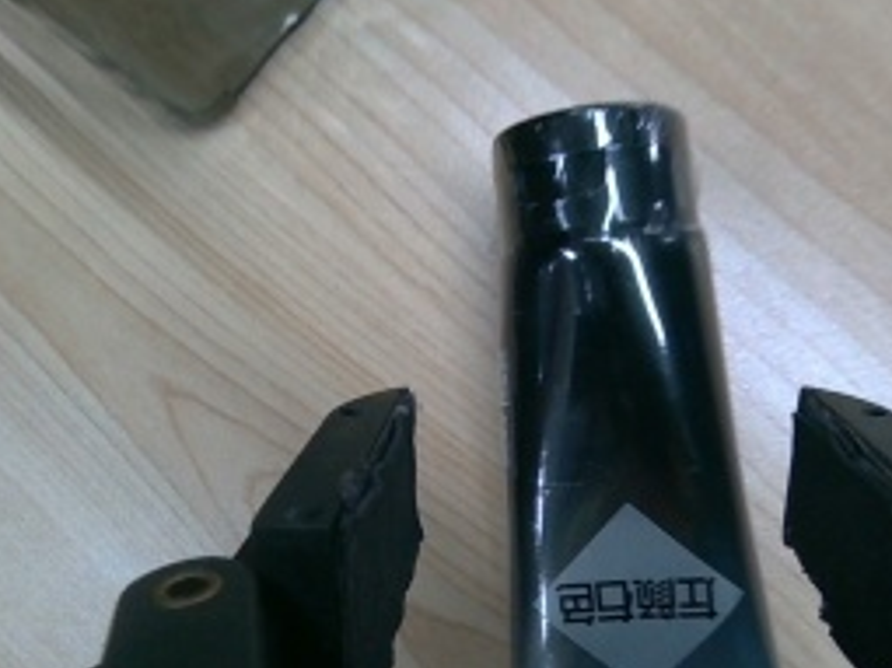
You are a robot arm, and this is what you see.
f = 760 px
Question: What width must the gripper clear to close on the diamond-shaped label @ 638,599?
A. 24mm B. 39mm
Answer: A.

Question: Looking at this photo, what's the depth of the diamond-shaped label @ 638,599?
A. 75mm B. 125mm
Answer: B.

